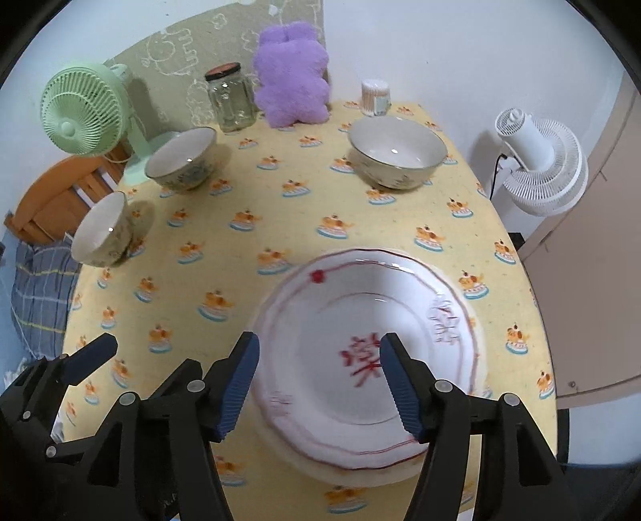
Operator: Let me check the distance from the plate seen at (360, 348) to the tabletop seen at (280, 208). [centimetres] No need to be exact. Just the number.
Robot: 21
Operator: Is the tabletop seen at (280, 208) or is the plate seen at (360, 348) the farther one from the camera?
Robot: tabletop
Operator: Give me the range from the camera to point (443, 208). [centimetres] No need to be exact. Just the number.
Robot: 30
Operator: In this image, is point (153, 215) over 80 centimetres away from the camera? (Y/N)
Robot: N
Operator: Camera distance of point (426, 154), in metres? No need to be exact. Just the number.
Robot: 0.29
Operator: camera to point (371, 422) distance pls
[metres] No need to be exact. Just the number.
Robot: 0.17
